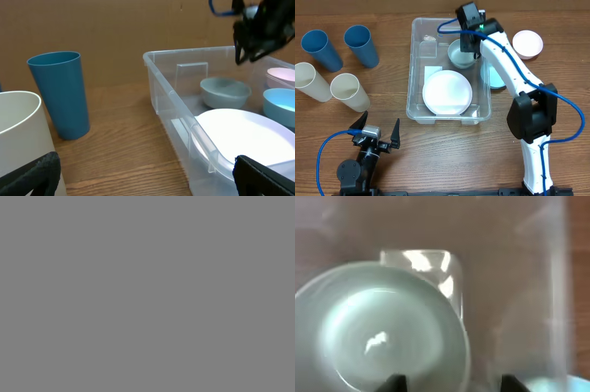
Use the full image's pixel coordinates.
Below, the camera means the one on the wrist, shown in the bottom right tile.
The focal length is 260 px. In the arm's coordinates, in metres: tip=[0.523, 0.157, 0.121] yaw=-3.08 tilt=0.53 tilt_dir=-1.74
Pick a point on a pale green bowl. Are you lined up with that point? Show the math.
Pale green bowl: at (366, 344)
Where the gripper would land: (428, 348)
Gap right in the image: about -0.050 m
Gap up in the image: about 0.004 m
Image right, in the arm's axes = (cos(yaw), sin(yaw)) = (cos(-3.08), sin(-3.08)) = (-0.998, -0.062)
Image up, in the arm's axes = (-sin(yaw), cos(yaw)) = (0.062, -0.998)
Move = gap right * image right + gap up * image up = -0.050 * (-0.998, -0.062) + 0.004 * (0.062, -0.998) = (0.050, -0.001) m
Target = tip + move = (0.523, 0.157) + (0.050, -0.001) = (0.573, 0.156) m
Length of the move = sqrt(0.050^2 + (-0.001)^2) = 0.050 m
Lined up (within 0.02 m)? 0.050 >= 0.02, so no
